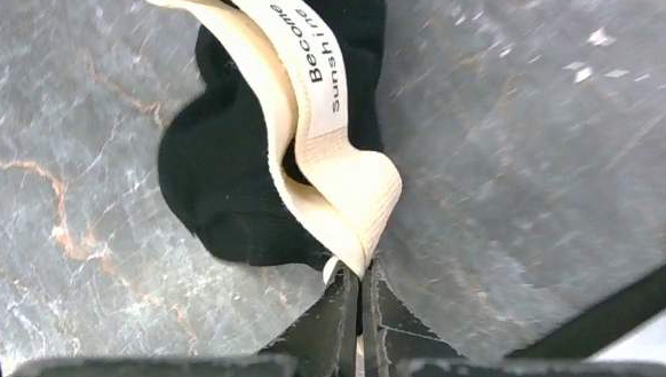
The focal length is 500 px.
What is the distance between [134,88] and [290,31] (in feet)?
0.61

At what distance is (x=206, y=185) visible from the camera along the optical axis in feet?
0.83

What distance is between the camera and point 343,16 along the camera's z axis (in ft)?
0.85

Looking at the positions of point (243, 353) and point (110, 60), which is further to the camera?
point (110, 60)

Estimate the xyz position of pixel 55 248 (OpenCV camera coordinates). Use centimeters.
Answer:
(-14.3, 3.1, 26.5)

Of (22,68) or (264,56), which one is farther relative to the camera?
(22,68)

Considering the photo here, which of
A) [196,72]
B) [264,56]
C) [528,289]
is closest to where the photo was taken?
[264,56]

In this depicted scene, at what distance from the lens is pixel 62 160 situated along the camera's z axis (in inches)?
11.03

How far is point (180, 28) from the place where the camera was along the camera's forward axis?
0.30 metres

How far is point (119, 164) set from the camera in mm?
275

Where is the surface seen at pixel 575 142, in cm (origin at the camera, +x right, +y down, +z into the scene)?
(12.3, -2.3, 24.4)

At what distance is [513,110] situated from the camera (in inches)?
10.01

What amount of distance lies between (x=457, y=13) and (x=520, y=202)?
0.11 m

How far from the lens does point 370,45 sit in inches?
10.41

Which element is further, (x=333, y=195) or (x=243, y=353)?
(x=243, y=353)

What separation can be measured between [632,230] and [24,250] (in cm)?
30.7

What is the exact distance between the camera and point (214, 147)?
256 mm

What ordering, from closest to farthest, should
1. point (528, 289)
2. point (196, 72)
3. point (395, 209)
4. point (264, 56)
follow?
point (264, 56) → point (528, 289) → point (395, 209) → point (196, 72)

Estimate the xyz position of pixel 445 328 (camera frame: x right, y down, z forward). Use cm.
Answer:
(5.3, 6.5, 22.5)

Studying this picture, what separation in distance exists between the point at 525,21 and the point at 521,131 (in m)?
0.07

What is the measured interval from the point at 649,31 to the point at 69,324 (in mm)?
338

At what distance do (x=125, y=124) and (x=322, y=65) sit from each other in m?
0.18

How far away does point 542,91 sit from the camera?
0.838 ft
